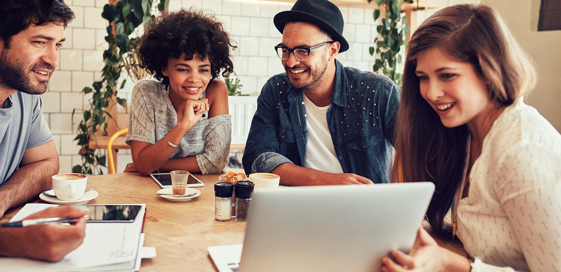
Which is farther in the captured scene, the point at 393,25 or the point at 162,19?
the point at 393,25

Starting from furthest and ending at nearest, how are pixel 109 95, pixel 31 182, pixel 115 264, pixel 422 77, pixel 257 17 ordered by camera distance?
1. pixel 257 17
2. pixel 109 95
3. pixel 31 182
4. pixel 422 77
5. pixel 115 264

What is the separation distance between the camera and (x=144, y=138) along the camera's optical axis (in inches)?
79.4

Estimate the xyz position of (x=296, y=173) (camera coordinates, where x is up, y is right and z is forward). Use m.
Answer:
(-0.15, 0.06, 1.80)

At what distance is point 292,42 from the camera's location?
6.73ft

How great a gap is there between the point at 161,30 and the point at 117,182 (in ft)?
2.55

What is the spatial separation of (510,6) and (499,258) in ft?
8.72

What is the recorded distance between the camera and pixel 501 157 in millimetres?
1036

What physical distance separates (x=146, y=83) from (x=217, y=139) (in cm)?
44

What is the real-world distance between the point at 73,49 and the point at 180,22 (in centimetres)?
155

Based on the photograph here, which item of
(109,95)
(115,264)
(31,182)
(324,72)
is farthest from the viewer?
(109,95)

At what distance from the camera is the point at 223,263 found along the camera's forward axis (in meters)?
1.03

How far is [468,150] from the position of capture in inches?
51.9

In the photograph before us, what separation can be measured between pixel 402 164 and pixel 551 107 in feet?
6.89

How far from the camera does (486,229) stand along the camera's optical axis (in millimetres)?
1096

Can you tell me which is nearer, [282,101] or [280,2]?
[282,101]

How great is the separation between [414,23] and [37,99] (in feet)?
9.55

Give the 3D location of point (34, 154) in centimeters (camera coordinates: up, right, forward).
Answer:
(-7, -88, 168)

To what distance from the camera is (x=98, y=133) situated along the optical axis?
134 inches

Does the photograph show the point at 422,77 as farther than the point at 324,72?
No

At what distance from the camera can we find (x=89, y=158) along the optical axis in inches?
123

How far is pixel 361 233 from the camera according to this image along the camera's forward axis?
2.79 feet

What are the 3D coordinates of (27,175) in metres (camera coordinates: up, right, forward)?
(-0.13, -0.82, 1.51)
